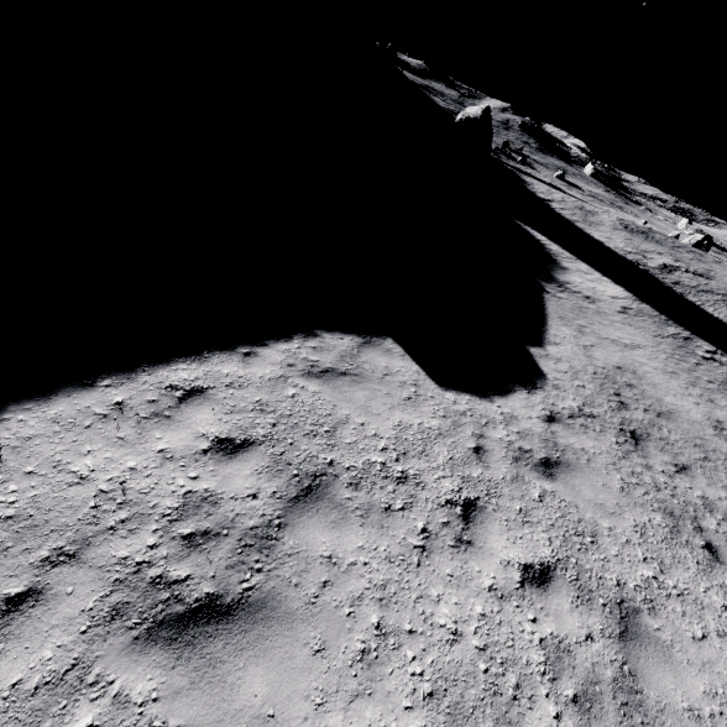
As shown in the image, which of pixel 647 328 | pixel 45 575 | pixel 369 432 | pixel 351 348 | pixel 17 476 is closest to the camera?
pixel 45 575

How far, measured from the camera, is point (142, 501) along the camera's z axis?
13.2 ft

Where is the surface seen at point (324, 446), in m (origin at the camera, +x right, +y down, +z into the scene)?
(-0.55, 1.17, 5.48)

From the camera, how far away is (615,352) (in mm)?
12992

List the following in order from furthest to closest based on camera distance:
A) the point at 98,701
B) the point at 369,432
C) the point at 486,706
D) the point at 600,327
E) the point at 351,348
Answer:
the point at 600,327 → the point at 351,348 → the point at 369,432 → the point at 486,706 → the point at 98,701

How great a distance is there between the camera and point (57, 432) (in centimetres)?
435

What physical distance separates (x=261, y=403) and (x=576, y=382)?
8.19m

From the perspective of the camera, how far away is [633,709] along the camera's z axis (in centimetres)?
405

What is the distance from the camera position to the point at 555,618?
456 cm

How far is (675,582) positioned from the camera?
18.7 ft

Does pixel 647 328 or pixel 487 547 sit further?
pixel 647 328

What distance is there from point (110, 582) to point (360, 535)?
2460mm

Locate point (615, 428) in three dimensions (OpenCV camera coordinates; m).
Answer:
(5.58, 1.46, 8.94)

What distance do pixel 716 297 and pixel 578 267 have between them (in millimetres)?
8778

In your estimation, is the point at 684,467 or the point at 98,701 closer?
the point at 98,701

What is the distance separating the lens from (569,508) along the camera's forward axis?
620 centimetres

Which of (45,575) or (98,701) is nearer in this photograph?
(98,701)

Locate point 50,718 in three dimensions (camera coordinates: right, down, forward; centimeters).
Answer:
(-215, 244, 266)

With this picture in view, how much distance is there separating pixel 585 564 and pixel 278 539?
4.14m

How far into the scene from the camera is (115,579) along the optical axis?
3420 millimetres

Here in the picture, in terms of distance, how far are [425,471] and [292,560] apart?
7.87 ft

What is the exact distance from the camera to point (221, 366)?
6.10 metres

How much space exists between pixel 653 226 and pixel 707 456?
5593 centimetres
